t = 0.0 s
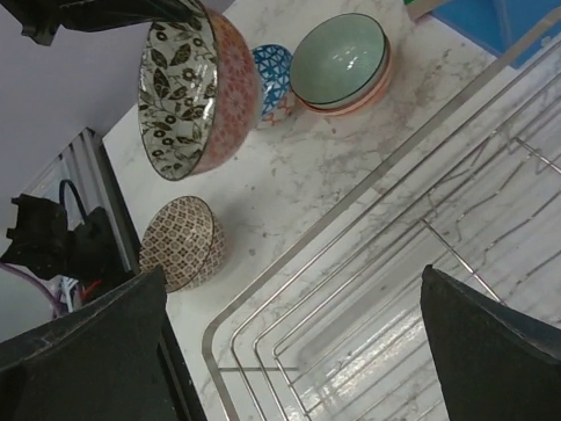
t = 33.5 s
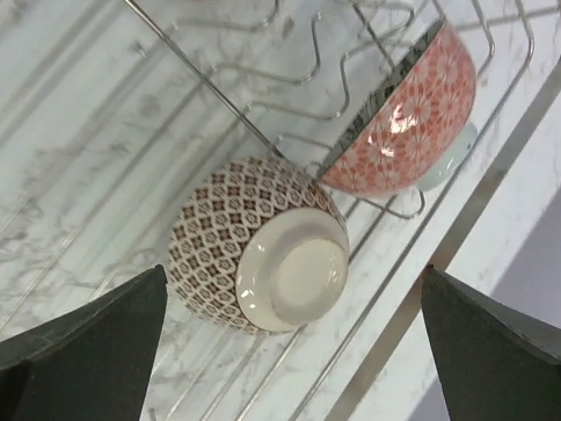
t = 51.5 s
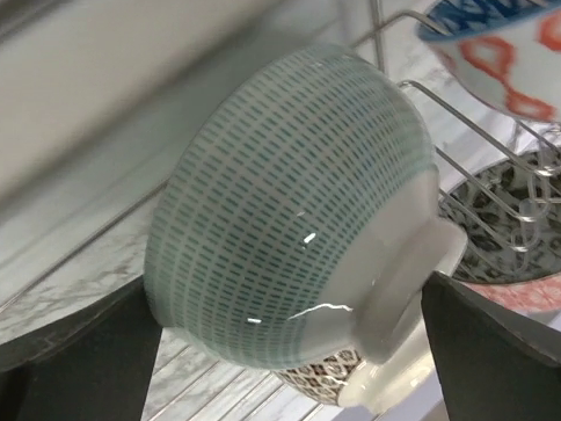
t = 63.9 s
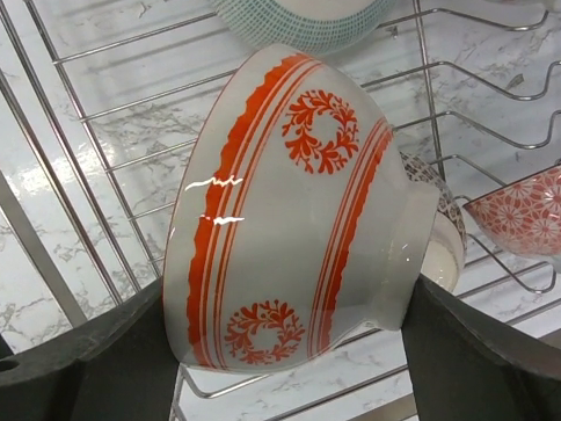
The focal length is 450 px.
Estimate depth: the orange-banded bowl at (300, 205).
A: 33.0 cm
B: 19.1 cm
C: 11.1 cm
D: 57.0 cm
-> C
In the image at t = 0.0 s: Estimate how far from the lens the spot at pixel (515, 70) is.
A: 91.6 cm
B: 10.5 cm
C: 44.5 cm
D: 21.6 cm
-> C
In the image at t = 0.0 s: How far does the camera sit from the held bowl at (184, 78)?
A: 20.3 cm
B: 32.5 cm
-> B
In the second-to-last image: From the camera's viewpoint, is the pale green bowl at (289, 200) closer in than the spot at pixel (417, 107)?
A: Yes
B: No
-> A
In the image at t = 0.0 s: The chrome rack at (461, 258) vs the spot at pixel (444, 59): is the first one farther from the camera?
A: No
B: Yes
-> A
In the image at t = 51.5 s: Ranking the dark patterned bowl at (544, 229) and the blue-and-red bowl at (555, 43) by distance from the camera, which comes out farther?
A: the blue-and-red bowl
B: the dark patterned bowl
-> B
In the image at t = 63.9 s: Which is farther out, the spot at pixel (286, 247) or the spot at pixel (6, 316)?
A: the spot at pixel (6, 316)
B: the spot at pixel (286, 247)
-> A
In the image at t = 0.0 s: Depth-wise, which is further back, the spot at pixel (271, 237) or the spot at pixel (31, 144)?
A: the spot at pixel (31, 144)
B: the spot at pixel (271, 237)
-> A
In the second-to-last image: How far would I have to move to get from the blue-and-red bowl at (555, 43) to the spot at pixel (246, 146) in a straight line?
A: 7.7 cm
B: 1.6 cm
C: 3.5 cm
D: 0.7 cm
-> A
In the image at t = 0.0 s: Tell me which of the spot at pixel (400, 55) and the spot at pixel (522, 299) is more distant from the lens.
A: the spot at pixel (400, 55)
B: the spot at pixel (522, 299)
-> A
